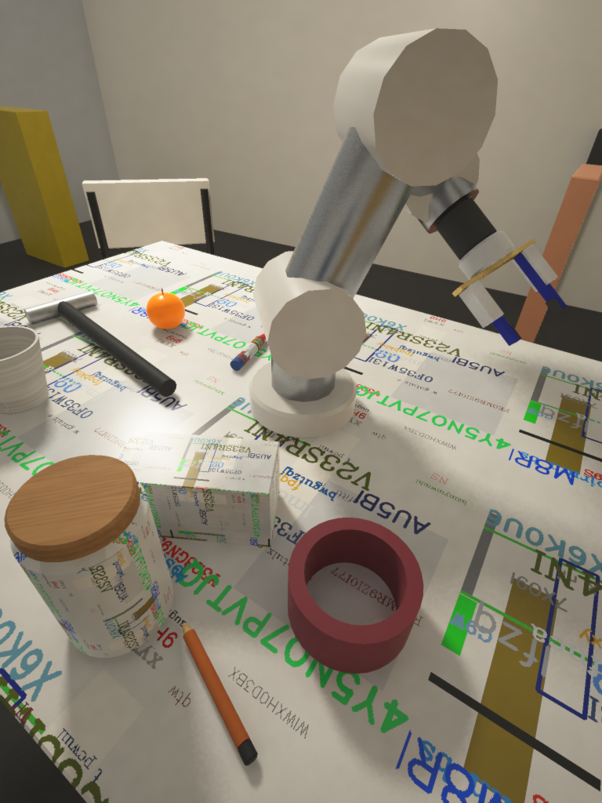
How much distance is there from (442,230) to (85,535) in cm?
54.9

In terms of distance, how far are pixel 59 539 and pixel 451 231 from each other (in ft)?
1.815

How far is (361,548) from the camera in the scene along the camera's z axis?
1.177 feet

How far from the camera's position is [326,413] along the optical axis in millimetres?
486

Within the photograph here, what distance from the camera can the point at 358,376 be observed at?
0.610m

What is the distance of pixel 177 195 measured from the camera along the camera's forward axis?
4.982ft

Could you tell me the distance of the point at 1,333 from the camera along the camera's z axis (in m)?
0.530

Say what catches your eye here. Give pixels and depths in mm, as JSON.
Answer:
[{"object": "pen", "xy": [219, 696], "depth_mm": 284}, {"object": "jar", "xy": [92, 553], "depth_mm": 243}]

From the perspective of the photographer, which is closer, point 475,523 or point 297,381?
point 475,523

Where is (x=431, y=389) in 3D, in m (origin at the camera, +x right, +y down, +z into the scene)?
(0.181, -0.017, 0.588)

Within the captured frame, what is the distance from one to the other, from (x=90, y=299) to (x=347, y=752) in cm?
73.8

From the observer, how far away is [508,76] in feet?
7.748

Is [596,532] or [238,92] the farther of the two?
[238,92]

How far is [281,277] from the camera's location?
443mm

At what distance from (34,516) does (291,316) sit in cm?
26.5

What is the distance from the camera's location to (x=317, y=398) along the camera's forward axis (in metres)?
0.502

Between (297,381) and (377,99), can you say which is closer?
(377,99)

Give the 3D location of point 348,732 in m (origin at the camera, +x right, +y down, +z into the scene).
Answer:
(0.031, 0.217, 0.278)
